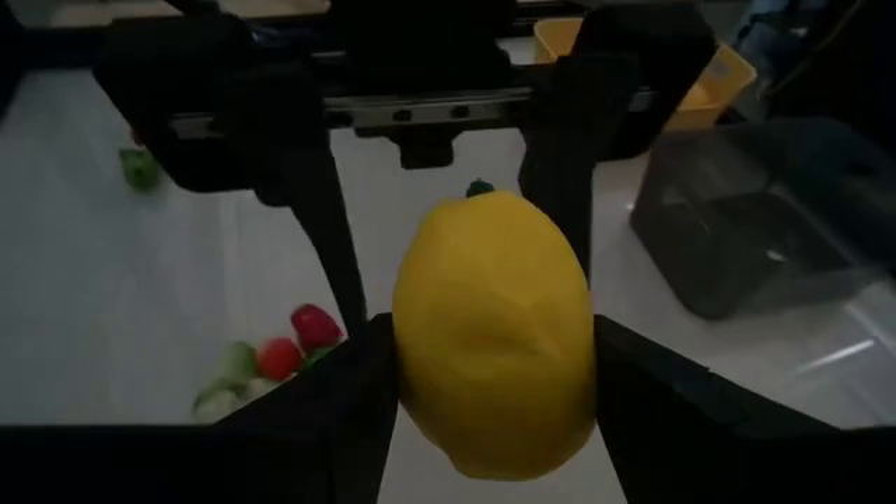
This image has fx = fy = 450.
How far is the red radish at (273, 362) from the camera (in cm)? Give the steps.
True size ≈ 2.5 cm
Edges: (262, 374), (294, 343)
Apparent size = √((294 − 262)² + (374 − 343)²) = 45 px
Depth = focal length × true size ÷ apparent size = 450 × 2.5 ÷ 45 = 25.0 cm
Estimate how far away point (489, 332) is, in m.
0.087
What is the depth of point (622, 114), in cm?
13.7
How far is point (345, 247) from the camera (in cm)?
11.1
